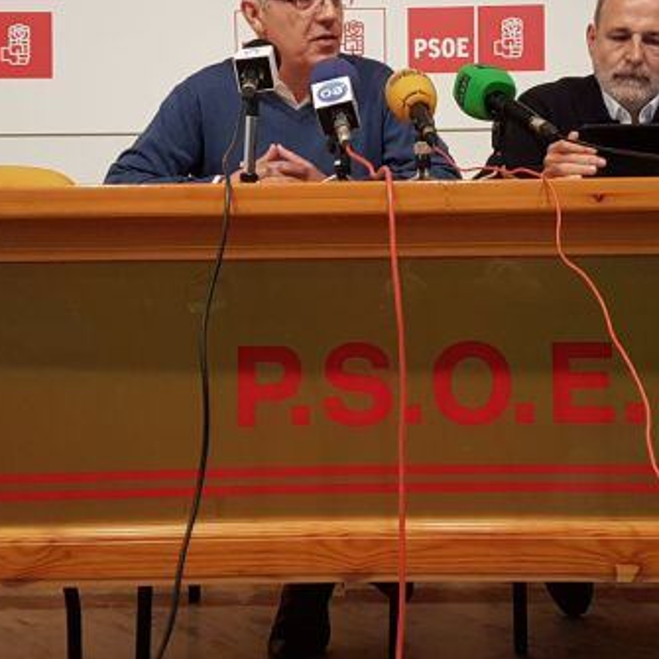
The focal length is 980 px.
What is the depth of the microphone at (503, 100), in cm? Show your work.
Opposite edges: (453, 96), (561, 133)
Actual size parallel to the image plane ≈ 13.9 cm
Size in the image = √((561 − 453)² + (133 − 96)²) = 114 px
Depth = focal length × actual size ÷ size in the image = 980 × 13.9 ÷ 114 = 119.5 cm
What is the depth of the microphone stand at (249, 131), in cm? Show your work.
Opposite edges: (250, 91), (249, 182)
Actual size parallel to the image plane ≈ 10.6 cm
Size in the image = √((250 − 249)² + (182 − 91)²) = 91 px
Depth = focal length × actual size ÷ size in the image = 980 × 10.6 ÷ 91 = 114.2 cm
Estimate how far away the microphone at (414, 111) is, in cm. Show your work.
Opposite edges: (416, 69), (416, 142)
Actual size parallel to the image plane ≈ 8.5 cm
Size in the image = 142 − 69 = 73 px
Depth = focal length × actual size ÷ size in the image = 980 × 8.5 ÷ 73 = 114.1 cm
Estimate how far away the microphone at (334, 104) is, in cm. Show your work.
Opposite edges: (323, 59), (336, 151)
Actual size parallel to the image plane ≈ 10.7 cm
Size in the image = √((336 − 323)² + (151 − 59)²) = 93 px
Depth = focal length × actual size ÷ size in the image = 980 × 10.7 ÷ 93 = 112.8 cm
